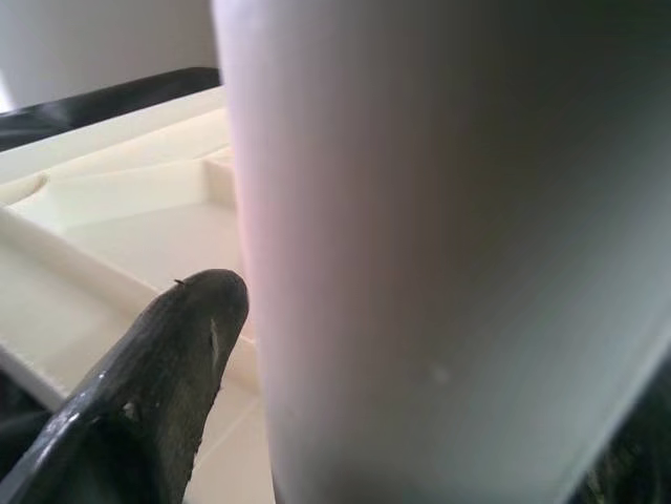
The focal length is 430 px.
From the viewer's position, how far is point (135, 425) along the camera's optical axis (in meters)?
0.057

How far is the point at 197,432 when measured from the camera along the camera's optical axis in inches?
2.85

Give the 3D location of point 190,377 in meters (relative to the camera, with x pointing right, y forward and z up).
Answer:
(-0.023, 0.067, -0.021)

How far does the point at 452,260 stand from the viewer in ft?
0.205

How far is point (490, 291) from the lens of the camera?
0.062m

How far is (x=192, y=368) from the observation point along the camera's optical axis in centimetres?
6.8

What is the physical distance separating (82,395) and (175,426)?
0.014 metres

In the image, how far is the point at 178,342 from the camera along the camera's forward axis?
0.067 meters

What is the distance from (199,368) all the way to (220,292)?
17 millimetres

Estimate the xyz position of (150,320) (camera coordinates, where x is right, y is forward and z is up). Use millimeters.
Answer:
(-31, 70, -13)

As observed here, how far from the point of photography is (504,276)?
6.2 cm

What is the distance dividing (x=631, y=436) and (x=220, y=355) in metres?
0.066

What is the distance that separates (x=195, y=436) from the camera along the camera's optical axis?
7.2cm

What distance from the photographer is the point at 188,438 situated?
6.8 cm

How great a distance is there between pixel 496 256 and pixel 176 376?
0.051 m

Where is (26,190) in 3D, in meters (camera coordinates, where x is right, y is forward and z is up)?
(-0.189, 0.258, 0.033)

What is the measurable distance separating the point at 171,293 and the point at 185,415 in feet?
0.075
